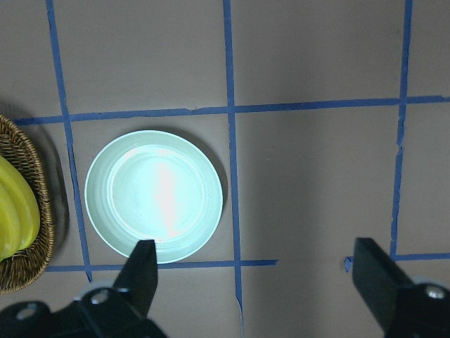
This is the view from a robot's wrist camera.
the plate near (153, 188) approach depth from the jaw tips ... 316 mm
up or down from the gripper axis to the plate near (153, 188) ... down
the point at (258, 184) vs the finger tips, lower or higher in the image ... higher
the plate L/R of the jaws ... left
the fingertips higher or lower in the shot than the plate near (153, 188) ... lower
